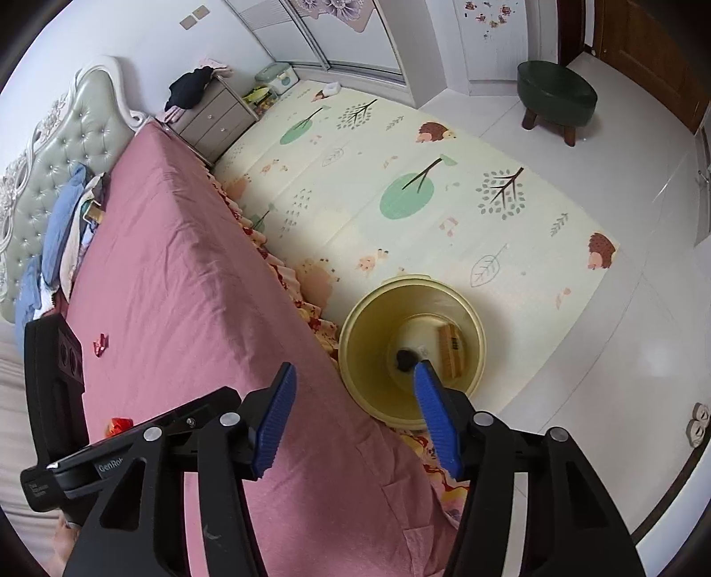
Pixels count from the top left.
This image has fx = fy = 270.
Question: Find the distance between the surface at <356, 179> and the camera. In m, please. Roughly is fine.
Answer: approximately 0.96 m

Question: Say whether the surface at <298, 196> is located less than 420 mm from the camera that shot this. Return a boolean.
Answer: false

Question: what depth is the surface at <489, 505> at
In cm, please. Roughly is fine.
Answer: approximately 5 cm

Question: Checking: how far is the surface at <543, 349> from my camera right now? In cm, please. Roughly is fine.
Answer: approximately 61 cm

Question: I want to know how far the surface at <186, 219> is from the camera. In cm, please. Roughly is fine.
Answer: approximately 50 cm

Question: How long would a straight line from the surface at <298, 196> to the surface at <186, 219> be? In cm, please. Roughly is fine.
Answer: approximately 60 cm

